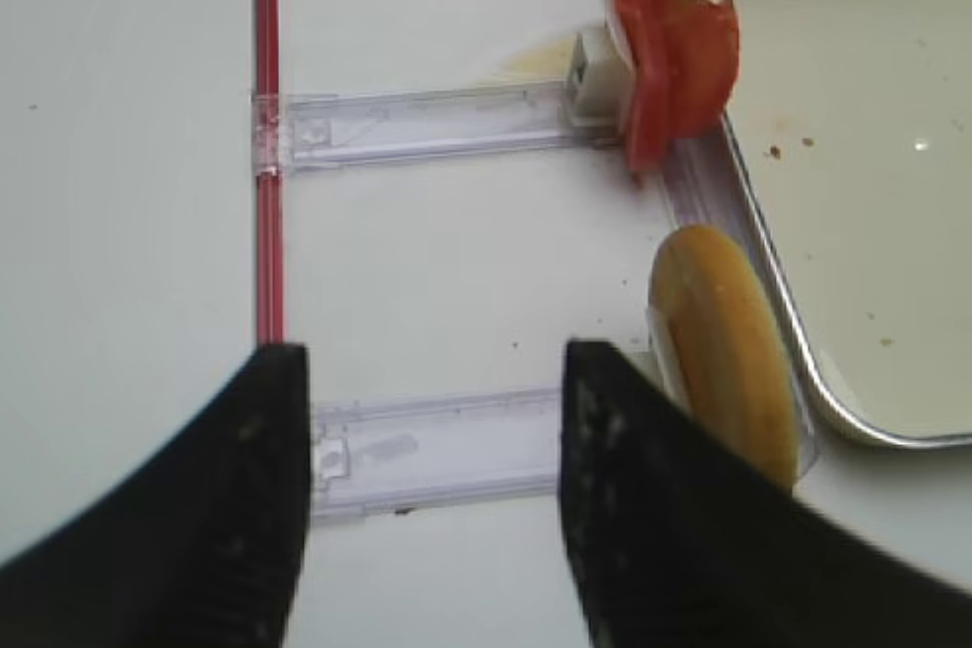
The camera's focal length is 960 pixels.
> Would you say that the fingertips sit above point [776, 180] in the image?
no
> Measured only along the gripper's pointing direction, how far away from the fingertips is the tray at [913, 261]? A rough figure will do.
0.23 m
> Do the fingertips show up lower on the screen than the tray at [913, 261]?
yes
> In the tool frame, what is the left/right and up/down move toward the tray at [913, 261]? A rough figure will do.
right: 0.19 m, down: 0.09 m
